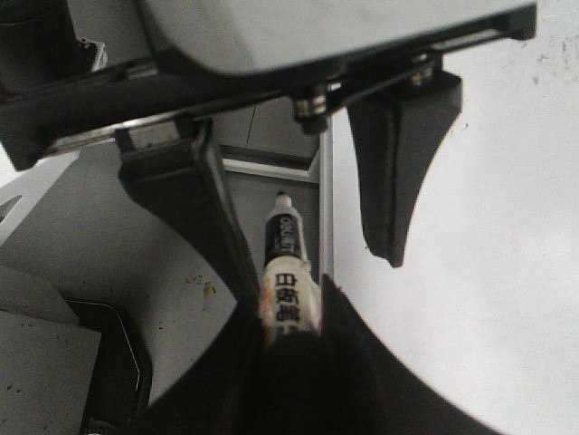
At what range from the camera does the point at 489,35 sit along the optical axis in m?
0.137

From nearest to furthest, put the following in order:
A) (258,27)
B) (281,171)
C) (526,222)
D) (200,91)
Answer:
(258,27)
(200,91)
(526,222)
(281,171)

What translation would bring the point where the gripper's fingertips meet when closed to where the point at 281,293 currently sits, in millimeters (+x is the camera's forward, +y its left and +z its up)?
(15, 4, 7)

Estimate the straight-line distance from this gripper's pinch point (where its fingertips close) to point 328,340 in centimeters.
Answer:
3.0

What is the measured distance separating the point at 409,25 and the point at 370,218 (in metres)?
0.101

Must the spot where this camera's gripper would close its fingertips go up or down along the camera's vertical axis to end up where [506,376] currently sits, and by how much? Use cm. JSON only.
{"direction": "down", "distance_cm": 7.9}

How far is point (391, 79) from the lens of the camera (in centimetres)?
13.2

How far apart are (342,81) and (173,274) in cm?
99.5

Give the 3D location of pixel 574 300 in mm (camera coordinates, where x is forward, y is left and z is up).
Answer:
(283, -181, -59)

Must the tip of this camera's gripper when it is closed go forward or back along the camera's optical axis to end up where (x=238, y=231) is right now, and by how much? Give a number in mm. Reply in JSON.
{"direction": "forward", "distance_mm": 39}

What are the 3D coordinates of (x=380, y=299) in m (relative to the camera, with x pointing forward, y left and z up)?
(0.389, -0.082, -0.080)

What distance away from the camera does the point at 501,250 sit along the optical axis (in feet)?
1.071

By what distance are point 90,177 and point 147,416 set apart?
1.153 metres

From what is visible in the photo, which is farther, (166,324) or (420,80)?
(166,324)

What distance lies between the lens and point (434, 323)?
0.345 metres

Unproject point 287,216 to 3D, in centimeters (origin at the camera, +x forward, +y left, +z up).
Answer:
(17.5, 0.0, -0.4)

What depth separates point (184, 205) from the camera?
137mm

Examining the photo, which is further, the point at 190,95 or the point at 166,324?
the point at 166,324

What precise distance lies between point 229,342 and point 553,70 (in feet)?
1.168

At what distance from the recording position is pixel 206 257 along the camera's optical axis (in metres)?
0.152

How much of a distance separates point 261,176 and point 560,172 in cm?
91.3

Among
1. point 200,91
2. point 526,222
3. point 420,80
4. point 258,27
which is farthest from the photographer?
point 526,222

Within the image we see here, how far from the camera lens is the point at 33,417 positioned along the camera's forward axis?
0.626 m

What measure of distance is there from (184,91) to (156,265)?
1.005 meters

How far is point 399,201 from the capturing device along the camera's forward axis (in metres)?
0.158

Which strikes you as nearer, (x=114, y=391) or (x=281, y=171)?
(x=114, y=391)

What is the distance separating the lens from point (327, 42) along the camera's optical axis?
7.5 centimetres
